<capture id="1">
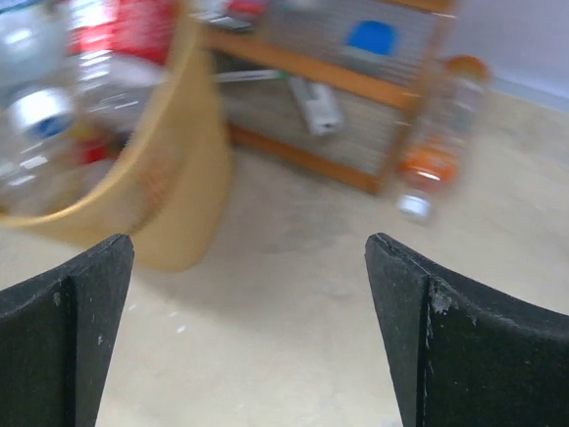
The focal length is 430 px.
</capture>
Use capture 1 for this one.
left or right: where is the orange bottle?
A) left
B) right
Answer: B) right
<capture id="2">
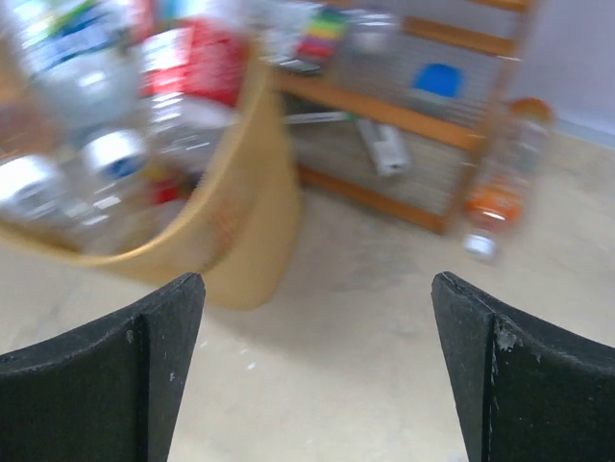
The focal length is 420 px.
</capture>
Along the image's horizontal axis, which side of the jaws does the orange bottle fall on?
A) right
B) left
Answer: A) right
